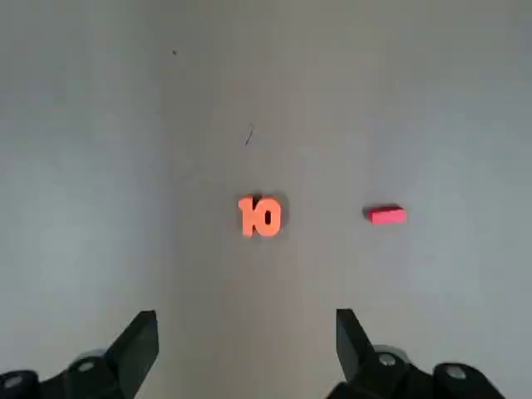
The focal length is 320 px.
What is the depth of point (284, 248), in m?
0.323
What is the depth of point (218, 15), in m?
0.276
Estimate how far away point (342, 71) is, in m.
0.283
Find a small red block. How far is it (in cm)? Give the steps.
Position in the image: (386, 215)
Opposite edges: (367, 216), (405, 213)
Size in the image = sqrt((405 - 367)**2 + (216 - 213)**2) = 38 px
Actual size ~ 3.5 cm
Depth = focal length * actual size / size in the image = 320 * 3.5 / 38 = 29.5 cm
